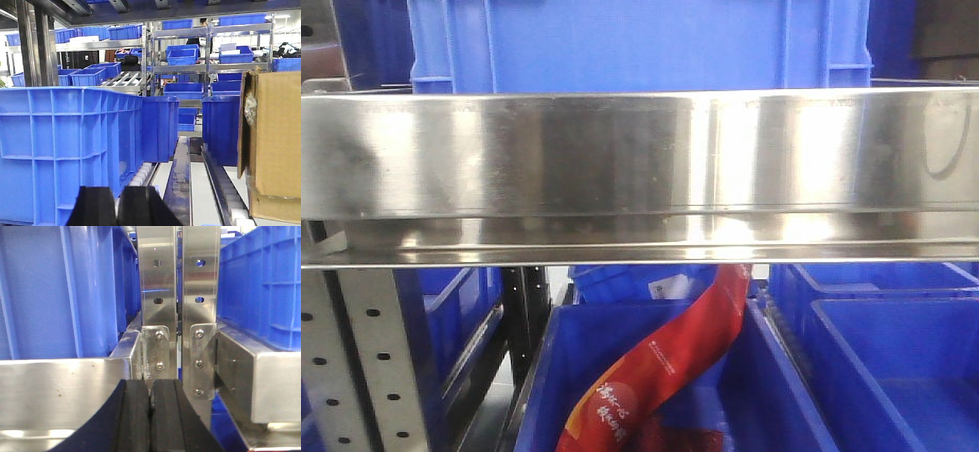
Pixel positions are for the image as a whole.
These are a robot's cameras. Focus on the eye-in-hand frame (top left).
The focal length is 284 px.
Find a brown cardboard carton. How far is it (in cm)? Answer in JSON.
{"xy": [272, 139], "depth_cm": 37.6}
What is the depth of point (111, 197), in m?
0.104
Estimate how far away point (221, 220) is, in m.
0.449
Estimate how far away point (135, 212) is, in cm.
9.6
